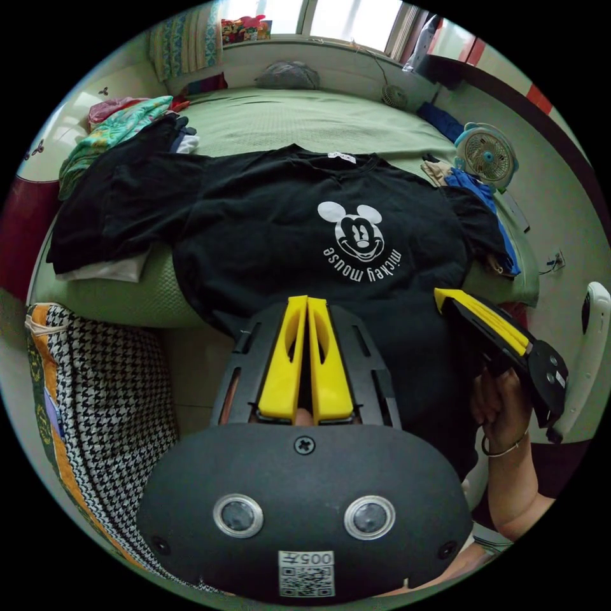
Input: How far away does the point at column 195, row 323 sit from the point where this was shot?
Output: around 265 millimetres
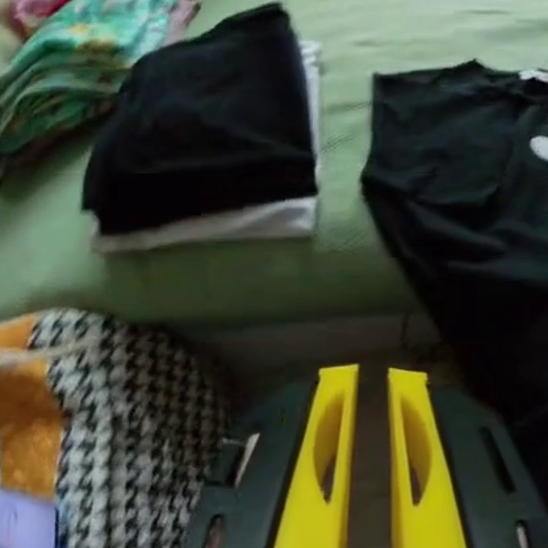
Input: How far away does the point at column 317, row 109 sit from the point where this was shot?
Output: around 518 millimetres
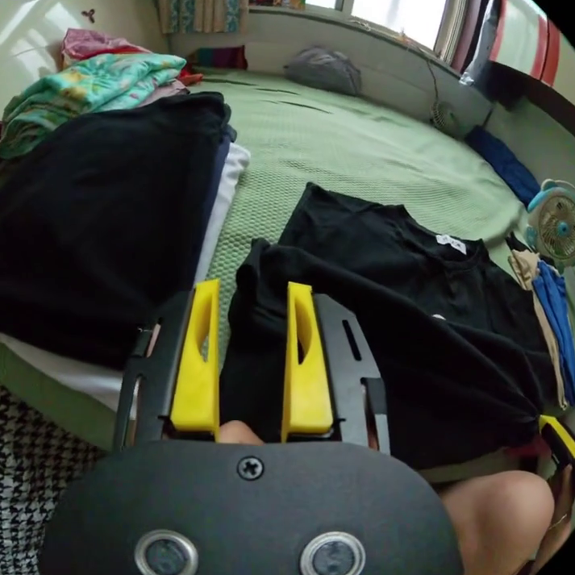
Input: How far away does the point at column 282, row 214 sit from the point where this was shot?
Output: around 288 millimetres
